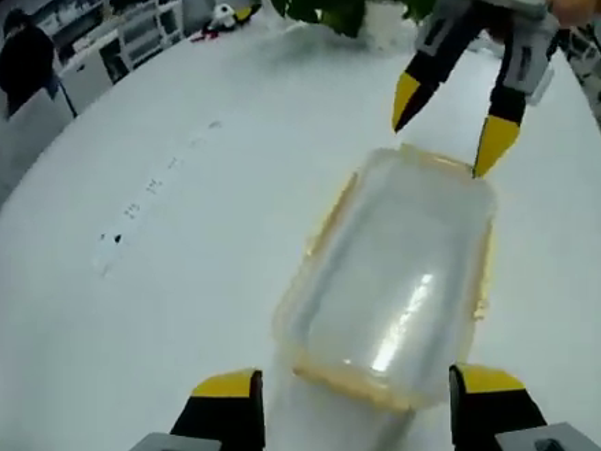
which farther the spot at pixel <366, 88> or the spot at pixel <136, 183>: the spot at pixel <366, 88>
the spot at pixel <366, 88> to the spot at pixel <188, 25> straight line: 2.498 meters
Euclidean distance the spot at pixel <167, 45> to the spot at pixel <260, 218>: 2.653 meters
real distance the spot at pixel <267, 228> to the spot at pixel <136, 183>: 0.224 meters
